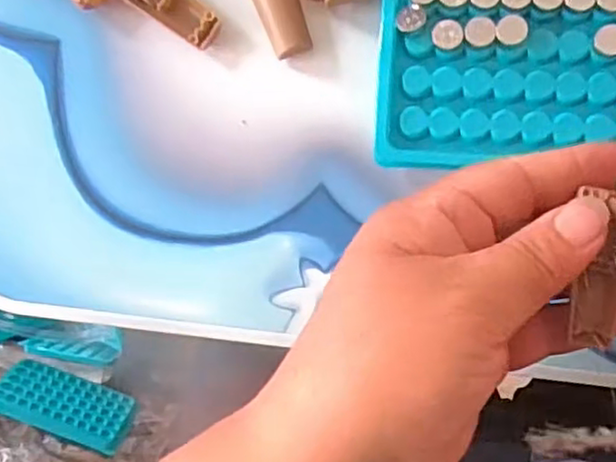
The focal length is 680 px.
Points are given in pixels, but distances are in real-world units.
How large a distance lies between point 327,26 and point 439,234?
0.124 metres

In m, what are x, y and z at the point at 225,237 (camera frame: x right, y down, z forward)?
(-0.035, 0.003, 0.284)

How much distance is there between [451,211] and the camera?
20.6 centimetres

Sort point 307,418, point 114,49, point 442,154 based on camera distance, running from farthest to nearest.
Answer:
1. point 114,49
2. point 442,154
3. point 307,418

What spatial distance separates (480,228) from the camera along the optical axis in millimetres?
210

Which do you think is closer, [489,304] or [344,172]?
[489,304]

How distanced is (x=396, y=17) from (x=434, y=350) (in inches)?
5.67

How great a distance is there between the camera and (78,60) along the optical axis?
29.7 cm

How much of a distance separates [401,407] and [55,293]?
17.9 cm

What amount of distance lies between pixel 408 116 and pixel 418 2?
4.3 centimetres

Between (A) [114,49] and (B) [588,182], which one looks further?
(A) [114,49]

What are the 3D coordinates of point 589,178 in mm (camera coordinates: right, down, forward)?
(90, -17, 218)

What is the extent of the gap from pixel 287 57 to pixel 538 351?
15.3 centimetres

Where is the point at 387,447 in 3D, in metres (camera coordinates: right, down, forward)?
(0.021, 0.057, 0.175)

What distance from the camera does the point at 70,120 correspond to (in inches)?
11.57

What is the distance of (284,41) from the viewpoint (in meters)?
0.281

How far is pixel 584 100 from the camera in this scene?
0.259 m

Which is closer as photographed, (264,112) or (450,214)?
(450,214)

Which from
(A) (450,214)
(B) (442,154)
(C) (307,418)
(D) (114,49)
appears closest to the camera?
(C) (307,418)

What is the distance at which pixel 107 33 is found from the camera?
297mm

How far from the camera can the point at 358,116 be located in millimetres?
282

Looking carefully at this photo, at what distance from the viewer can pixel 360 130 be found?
281mm

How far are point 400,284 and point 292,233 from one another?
0.103 metres
